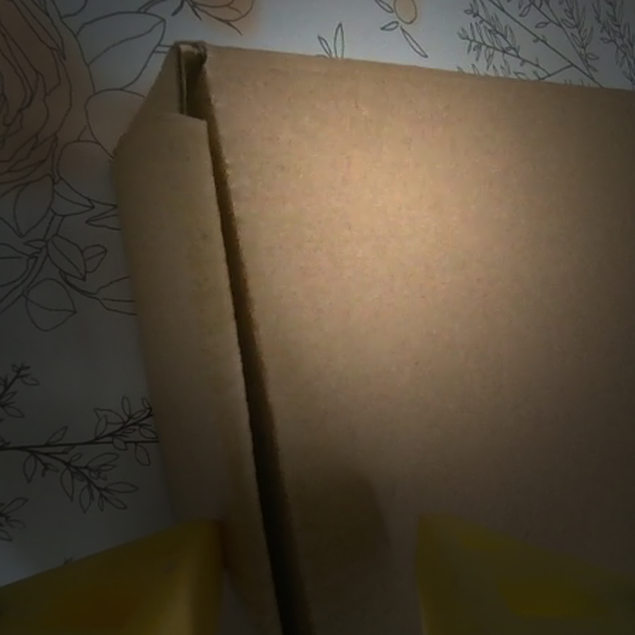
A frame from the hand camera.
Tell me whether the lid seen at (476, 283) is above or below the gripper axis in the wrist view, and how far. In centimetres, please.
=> Roughly 3.4 cm up.
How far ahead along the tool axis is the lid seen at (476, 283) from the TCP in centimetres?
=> Approx. 3.6 cm.
